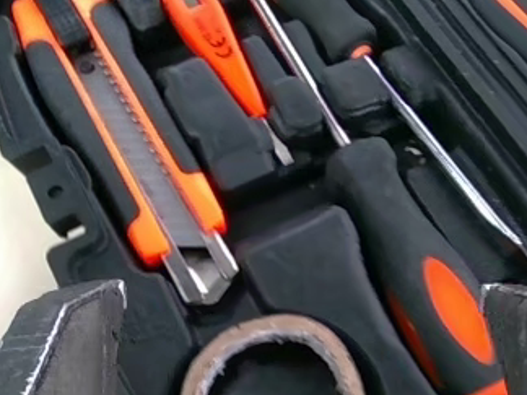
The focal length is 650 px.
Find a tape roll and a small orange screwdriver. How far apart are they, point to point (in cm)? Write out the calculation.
Tape roll: pixel (272, 330), depth ≈ 17.8 cm
Small orange screwdriver: pixel (192, 5), depth ≈ 23.1 cm
Difference across the image ≈ 11.6 cm
Depth difference = 23.1 - 17.8 = 5.3 cm
Total distance = √(difference across the image² + depth difference²) = √(11.6² + 5.3²) = 12.8 cm
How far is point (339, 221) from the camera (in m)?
0.194
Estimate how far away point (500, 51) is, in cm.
21.0
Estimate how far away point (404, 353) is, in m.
0.178
